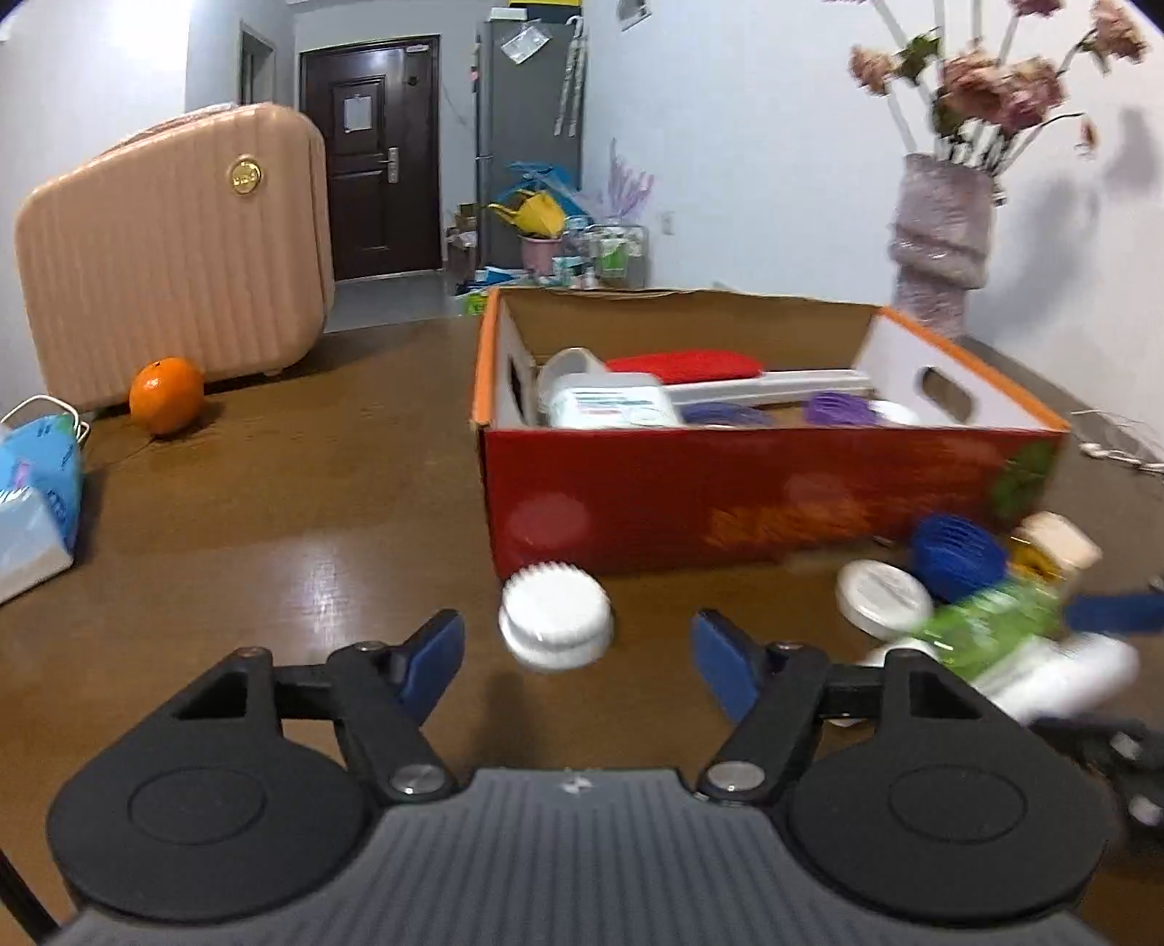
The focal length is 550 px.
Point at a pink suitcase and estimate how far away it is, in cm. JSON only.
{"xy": [191, 241], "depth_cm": 31.9}
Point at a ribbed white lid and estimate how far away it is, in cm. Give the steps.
Location: (555, 618)
Edge pixels: (499, 617), (612, 617)
Apparent size = 612 − 499 = 113 px
True size ≈ 4.1 cm
Depth = focal length × true size ÷ apparent size = 550 × 4.1 ÷ 113 = 20.0 cm
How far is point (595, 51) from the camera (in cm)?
212.0
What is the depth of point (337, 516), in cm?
26.1
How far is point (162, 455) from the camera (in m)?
0.31
